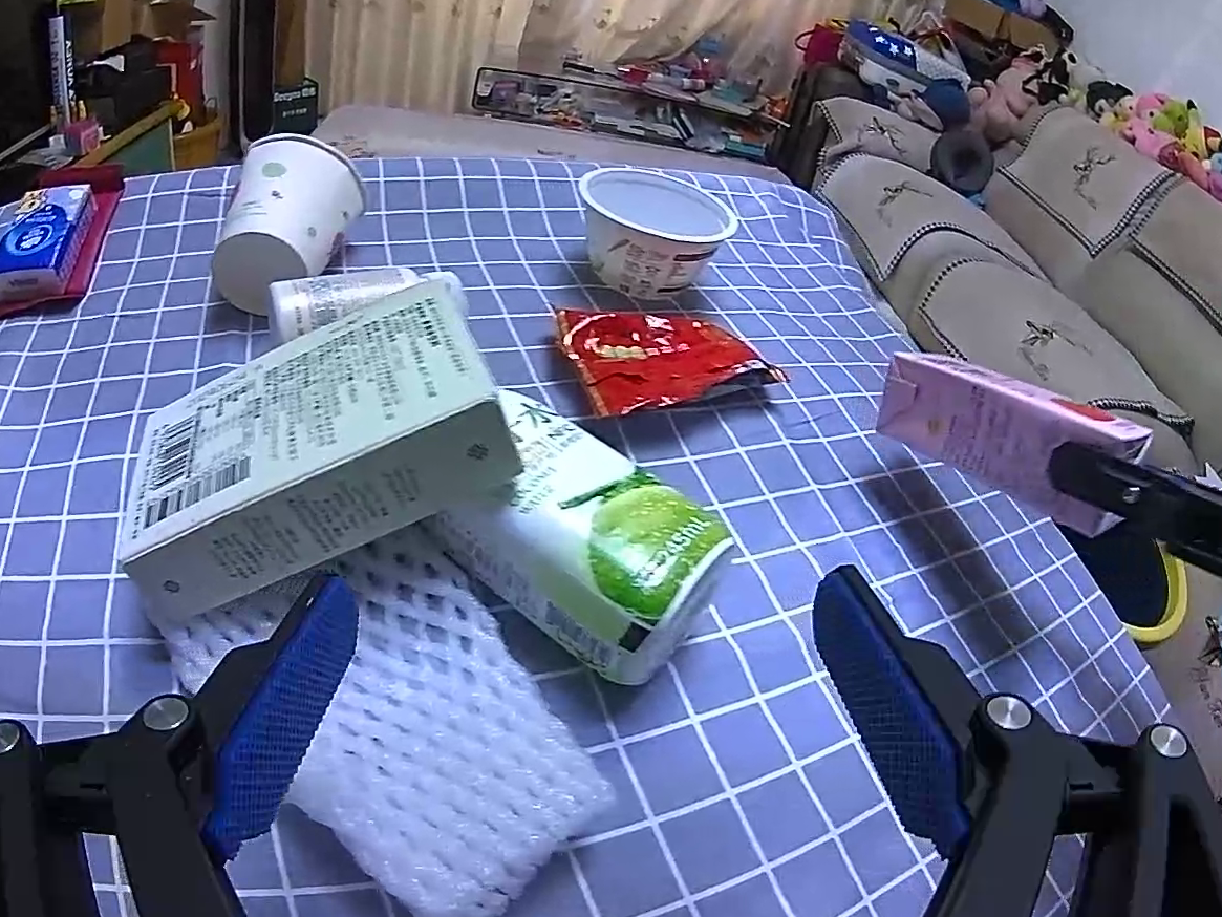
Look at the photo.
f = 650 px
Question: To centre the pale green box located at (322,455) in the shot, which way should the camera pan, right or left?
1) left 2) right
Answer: 1) left

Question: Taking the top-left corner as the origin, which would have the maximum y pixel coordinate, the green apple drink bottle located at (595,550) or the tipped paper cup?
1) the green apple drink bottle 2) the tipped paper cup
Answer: 1) the green apple drink bottle

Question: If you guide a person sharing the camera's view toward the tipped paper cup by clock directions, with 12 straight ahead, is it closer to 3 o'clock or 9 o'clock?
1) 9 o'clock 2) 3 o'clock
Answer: 1) 9 o'clock

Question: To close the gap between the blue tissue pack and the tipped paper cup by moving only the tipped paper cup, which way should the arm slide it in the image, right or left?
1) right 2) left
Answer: 2) left

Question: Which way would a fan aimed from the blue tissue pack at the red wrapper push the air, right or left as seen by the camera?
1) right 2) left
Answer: 1) right

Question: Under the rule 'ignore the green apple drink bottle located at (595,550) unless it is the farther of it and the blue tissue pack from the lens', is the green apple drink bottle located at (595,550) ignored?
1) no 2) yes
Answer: 2) yes

